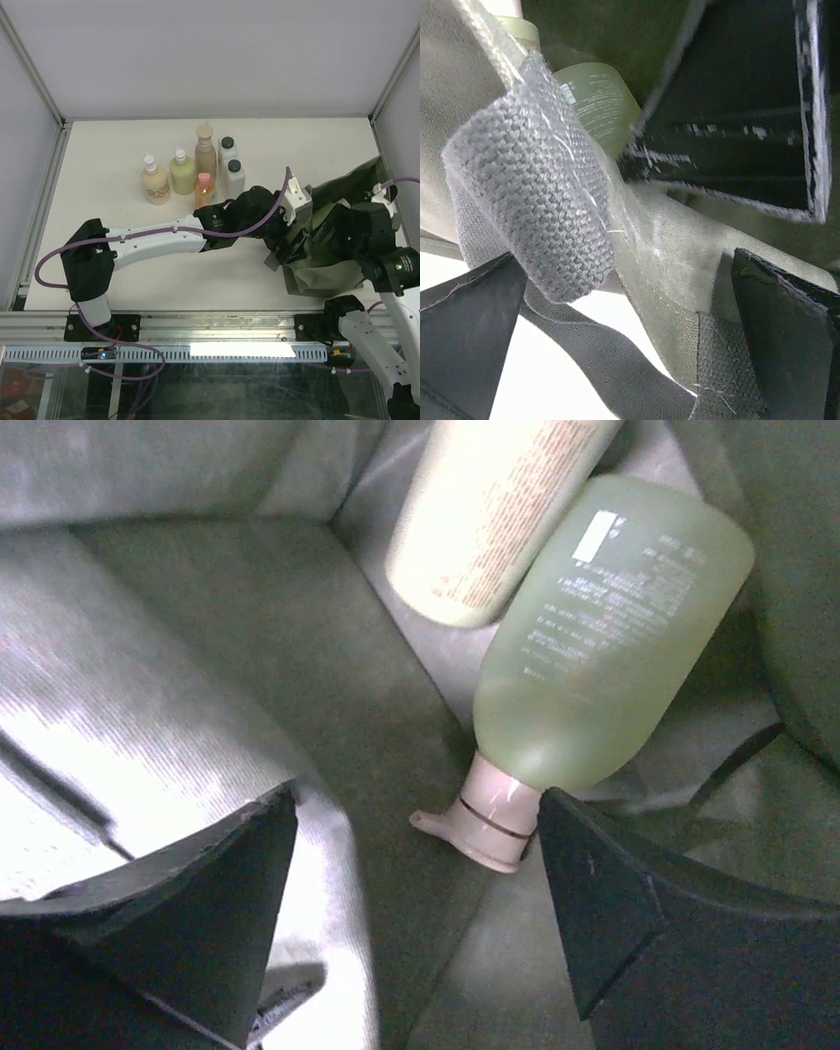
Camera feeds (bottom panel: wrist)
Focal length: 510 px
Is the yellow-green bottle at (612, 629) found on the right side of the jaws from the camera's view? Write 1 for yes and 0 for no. 1
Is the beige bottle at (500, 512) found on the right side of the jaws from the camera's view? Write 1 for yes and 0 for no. 1
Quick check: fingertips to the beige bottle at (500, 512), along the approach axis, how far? 5.1 inches
